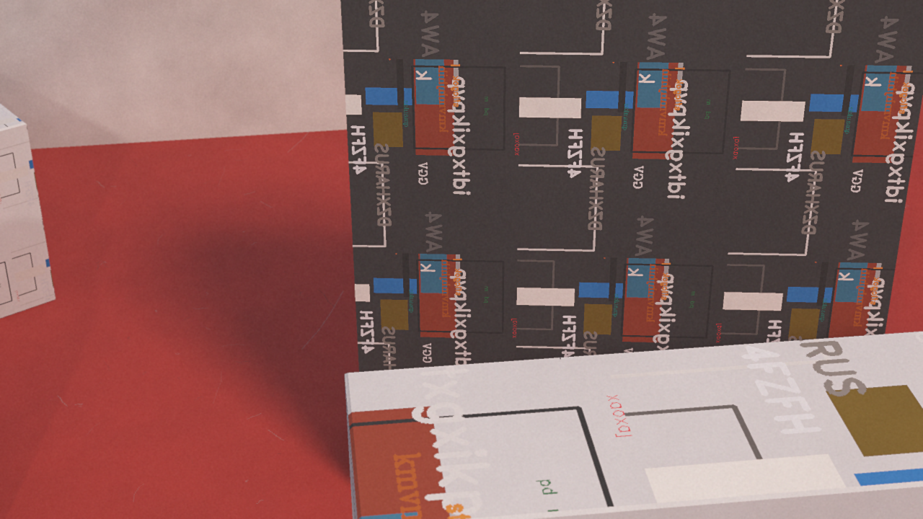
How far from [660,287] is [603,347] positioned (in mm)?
35

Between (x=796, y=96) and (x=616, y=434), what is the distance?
23.9cm

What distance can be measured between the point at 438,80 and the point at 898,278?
356 mm

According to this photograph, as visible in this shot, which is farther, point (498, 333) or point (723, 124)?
point (498, 333)

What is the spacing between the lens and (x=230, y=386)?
0.70 m

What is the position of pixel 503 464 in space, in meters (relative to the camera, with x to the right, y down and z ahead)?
(0.009, 0.044, 0.314)

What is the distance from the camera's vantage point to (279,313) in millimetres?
755

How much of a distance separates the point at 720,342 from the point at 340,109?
0.43 meters

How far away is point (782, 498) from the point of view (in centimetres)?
30.5

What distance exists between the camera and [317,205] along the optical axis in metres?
0.86

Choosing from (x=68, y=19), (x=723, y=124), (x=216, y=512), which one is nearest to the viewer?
(x=723, y=124)

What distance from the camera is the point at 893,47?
51.4 cm

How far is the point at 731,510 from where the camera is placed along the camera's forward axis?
0.30 metres

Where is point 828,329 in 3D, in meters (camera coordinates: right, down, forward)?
(0.142, 0.027, 0.572)

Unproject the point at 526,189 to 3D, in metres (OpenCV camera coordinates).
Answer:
(0.024, -0.026, 0.549)

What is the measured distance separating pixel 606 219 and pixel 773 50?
0.288 ft

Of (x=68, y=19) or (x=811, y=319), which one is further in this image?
(x=68, y=19)

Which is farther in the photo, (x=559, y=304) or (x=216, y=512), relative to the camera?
(x=216, y=512)

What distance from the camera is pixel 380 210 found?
557 millimetres

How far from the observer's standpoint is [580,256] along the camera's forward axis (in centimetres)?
56.2

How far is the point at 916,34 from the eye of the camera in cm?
51.1

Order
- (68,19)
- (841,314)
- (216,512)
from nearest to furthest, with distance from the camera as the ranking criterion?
(841,314) → (216,512) → (68,19)

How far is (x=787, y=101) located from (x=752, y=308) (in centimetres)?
8.7
